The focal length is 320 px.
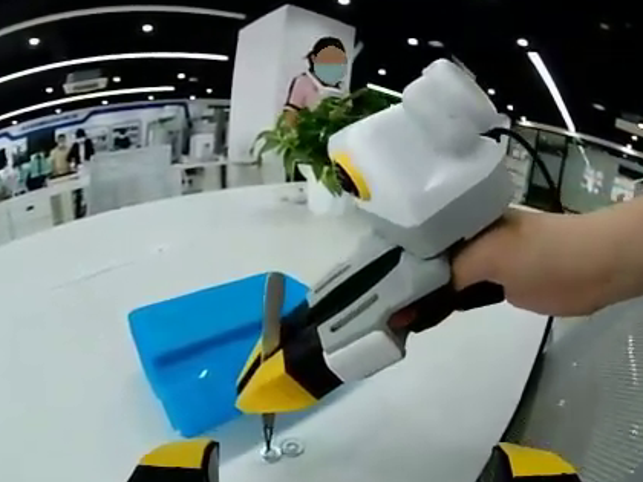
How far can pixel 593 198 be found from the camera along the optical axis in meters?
3.639

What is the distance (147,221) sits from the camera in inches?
30.15

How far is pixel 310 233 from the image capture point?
677mm

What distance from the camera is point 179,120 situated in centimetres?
447.8

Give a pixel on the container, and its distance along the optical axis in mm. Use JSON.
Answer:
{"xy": [212, 335], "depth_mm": 299}

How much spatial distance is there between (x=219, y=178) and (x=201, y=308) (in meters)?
3.558

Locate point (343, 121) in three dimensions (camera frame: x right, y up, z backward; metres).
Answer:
(0.046, 0.281, -0.720)

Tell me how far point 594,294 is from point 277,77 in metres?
3.152

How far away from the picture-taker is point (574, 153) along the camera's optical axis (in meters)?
3.789

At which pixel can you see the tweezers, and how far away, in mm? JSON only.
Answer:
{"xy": [270, 351], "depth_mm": 165}

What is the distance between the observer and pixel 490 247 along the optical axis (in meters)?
0.128

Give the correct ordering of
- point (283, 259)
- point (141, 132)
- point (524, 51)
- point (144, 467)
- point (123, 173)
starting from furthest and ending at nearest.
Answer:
point (141, 132), point (524, 51), point (123, 173), point (283, 259), point (144, 467)

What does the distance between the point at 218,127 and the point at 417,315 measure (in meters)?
5.163

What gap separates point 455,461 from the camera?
16.9cm

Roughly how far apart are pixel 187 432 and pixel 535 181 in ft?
20.037

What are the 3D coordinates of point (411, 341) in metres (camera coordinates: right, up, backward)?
(0.093, -0.104, -0.314)

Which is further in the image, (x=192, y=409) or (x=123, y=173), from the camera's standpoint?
(x=123, y=173)

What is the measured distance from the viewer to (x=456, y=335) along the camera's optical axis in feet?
1.067

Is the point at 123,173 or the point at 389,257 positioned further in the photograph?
the point at 123,173
